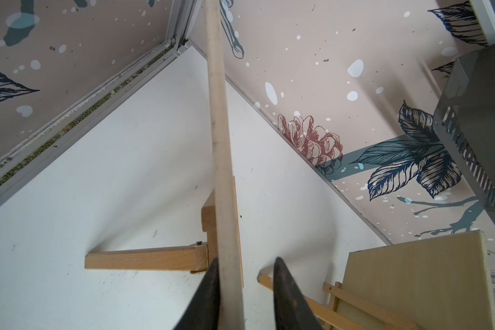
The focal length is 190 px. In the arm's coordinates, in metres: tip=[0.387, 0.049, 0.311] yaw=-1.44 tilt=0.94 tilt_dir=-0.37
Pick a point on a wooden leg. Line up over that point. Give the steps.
Wooden leg: pixel (179, 258)
Where the gripper would land: (189, 249)
Error right in the picture ≈ -0.004 m
Error up in the picture ≈ -0.008 m
Picture right, in the arm's axes = (cos(yaw), sin(yaw)) = (cos(-1.44), sin(-1.44)) = (0.130, -0.991)
Picture up, in the arm's axes = (-sin(yaw), cos(yaw)) = (0.991, 0.130)
Move = error right × picture right + error up × picture up = -0.004 × (0.130, -0.991) + (-0.008) × (0.991, 0.130) = (-0.008, 0.003) m
Goal = tip + move = (0.387, 0.049) + (-0.008, 0.003) = (0.379, 0.052) m
Length of the move = √((-0.008)² + 0.003²) = 0.009 m
Lined up to begin with (within 0.02 m)? 0.009 < 0.02, so yes
